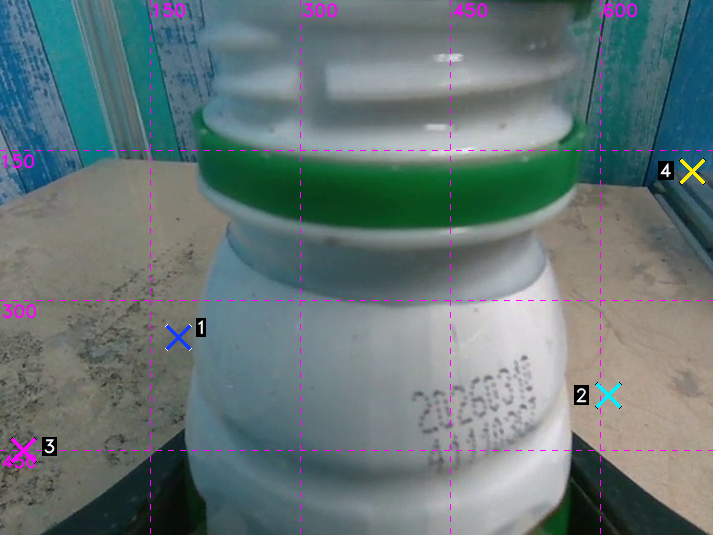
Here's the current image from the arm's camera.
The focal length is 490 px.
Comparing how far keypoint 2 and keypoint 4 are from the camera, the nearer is keypoint 2.
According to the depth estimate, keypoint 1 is 330 mm from the camera.
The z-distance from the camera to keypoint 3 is 253 mm.
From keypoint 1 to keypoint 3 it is 103 mm.
